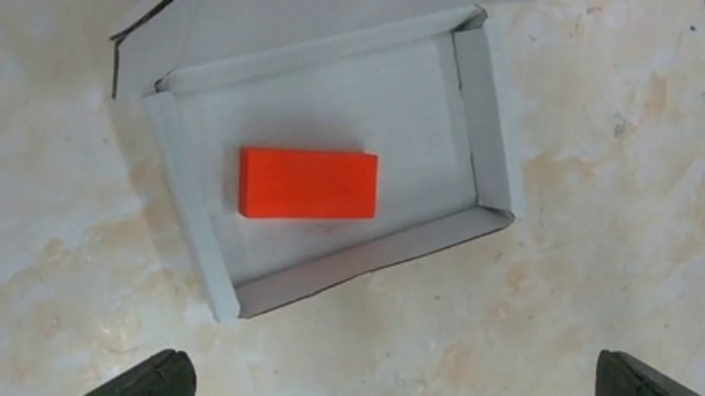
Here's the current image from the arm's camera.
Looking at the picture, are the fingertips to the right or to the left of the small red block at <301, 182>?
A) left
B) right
B
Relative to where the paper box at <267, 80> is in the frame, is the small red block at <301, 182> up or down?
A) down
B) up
A
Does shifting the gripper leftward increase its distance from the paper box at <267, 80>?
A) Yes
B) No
B
